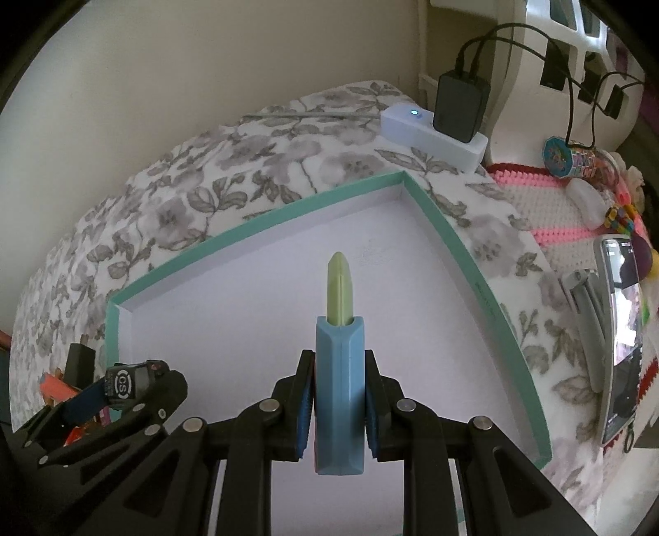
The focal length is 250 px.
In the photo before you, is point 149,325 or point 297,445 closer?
point 297,445

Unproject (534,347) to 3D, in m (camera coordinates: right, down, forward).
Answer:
(0.145, 0.041, 0.138)

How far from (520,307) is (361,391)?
14.6cm

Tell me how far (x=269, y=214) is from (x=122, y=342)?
18.5 cm

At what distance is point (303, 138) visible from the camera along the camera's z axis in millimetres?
259

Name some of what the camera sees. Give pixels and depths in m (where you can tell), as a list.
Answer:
- white power strip [416, 128]: 0.210 m
- black adapter [459, 105]: 0.158 m
- plain cream wall [206, 62]

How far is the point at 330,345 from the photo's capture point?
0.304 feet

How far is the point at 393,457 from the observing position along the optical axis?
0.208 feet

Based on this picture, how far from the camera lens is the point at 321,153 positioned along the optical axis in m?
0.241

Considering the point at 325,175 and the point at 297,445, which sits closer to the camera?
the point at 297,445

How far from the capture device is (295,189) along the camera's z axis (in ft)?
0.738

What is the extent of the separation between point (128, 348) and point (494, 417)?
0.305 m

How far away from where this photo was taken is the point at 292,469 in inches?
5.12

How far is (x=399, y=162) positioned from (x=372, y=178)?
2.93 inches

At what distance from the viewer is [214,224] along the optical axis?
22.4cm

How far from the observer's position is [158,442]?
61 millimetres

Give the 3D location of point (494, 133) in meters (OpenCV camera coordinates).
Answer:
(0.173, -0.169, 0.194)

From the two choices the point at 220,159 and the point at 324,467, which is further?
the point at 220,159
